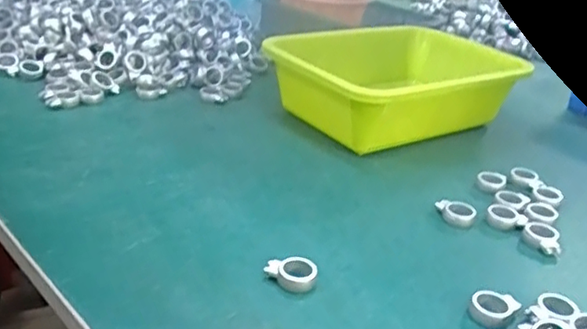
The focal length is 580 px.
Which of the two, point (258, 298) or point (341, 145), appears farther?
point (341, 145)

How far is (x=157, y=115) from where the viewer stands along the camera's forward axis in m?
0.618

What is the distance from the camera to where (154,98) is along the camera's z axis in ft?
2.132

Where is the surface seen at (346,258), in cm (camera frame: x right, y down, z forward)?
(3.8, 6.8, 41.4)

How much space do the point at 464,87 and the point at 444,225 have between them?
17.1 cm

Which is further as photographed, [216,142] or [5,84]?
[5,84]

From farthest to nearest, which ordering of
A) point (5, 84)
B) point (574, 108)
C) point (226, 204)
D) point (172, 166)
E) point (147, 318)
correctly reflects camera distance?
point (574, 108) > point (5, 84) > point (172, 166) > point (226, 204) > point (147, 318)

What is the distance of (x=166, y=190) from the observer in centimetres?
47.9

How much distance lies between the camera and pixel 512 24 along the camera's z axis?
0.974 metres

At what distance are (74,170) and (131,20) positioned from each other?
0.991 ft

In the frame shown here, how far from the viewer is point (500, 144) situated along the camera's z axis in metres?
0.631

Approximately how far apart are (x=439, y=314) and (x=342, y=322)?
0.066 metres

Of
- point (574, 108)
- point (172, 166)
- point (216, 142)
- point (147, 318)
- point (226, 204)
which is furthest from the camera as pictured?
point (574, 108)

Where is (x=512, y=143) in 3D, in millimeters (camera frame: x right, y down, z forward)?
(241, -23, 635)

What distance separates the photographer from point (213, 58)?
751mm

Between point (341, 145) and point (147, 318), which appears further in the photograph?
point (341, 145)

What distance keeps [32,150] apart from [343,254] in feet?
0.960

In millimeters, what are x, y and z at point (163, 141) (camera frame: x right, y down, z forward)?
(-127, -23, 565)

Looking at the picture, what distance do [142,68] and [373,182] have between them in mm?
315

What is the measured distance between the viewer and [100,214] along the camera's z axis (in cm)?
43.4

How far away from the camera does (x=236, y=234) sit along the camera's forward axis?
16.65 inches

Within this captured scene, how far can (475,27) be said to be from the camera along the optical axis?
0.949m

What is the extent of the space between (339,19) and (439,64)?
17.7 centimetres
